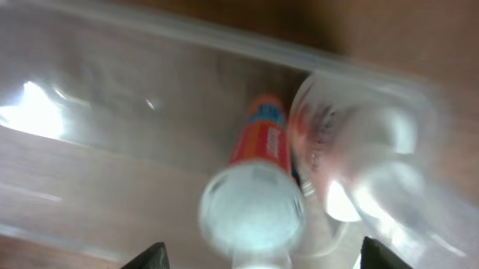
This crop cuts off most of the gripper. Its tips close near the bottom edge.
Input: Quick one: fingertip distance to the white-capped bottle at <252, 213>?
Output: Roughly 0.016 meters.
